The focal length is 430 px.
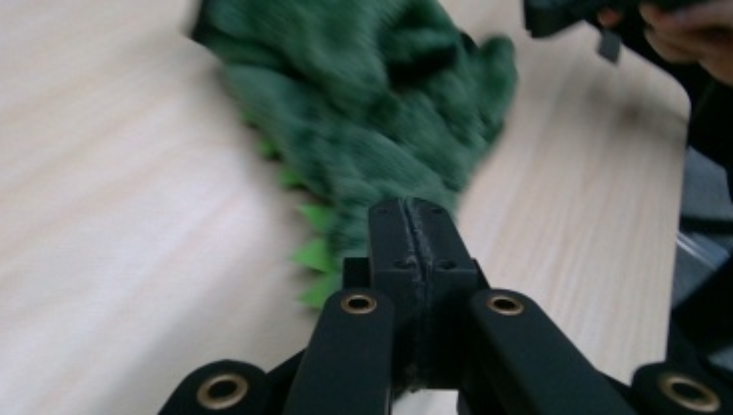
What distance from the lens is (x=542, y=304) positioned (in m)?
0.215

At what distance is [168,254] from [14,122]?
9.0 cm

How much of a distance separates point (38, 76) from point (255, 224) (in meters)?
0.124

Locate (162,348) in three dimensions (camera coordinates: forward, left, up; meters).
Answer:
(0.156, 0.074, -0.051)

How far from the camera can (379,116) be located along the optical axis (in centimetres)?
18.9

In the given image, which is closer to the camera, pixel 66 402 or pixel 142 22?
pixel 66 402

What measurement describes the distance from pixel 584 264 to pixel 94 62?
27.5 centimetres

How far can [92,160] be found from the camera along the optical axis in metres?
0.185

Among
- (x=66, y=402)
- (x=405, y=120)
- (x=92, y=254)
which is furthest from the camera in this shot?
(x=405, y=120)

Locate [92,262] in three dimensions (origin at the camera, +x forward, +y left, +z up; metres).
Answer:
(0.164, 0.104, -0.021)

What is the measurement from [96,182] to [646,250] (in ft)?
0.964

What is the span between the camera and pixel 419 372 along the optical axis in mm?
83

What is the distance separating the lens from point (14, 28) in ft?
0.684

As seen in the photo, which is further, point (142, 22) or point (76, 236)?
point (142, 22)

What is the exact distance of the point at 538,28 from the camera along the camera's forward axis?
230 millimetres

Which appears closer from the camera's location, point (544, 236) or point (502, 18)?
point (544, 236)

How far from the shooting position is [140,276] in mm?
167

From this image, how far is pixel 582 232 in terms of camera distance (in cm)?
24.9

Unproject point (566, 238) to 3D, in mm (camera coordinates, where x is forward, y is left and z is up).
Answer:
(243, -113, -17)

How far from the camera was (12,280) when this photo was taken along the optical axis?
6.03 inches

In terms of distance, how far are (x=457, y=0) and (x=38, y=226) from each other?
0.316 metres

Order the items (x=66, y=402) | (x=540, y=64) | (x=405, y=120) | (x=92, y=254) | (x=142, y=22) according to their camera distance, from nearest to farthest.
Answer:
(x=66, y=402) < (x=92, y=254) < (x=405, y=120) < (x=142, y=22) < (x=540, y=64)

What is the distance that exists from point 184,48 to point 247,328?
157 millimetres
